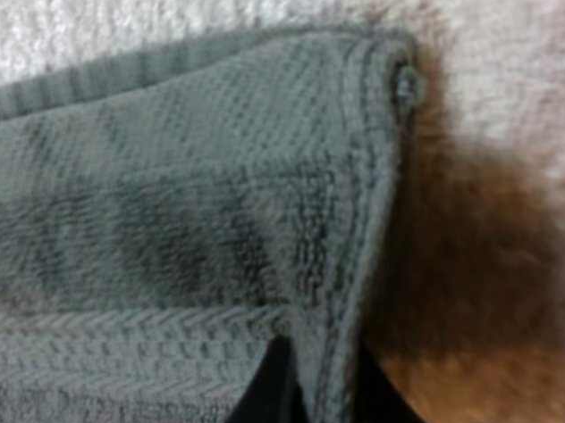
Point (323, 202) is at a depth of 4 in.
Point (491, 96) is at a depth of 4 in.
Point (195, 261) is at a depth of 5 in.
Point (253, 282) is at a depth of 5 in.
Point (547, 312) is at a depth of 4 in.
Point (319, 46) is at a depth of 4 in.
